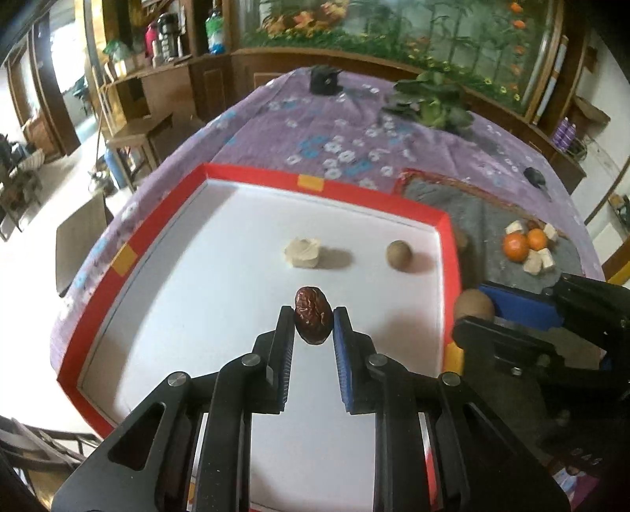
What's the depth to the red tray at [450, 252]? Approx. 7.2 inches.
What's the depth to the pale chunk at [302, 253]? Approx. 7.0 inches.
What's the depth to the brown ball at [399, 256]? Approx. 7.1 inches.
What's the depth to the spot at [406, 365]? Approx. 5.8 inches.
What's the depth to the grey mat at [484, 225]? Approx. 9.5 inches.
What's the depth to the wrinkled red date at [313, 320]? Approx. 4.5 inches.
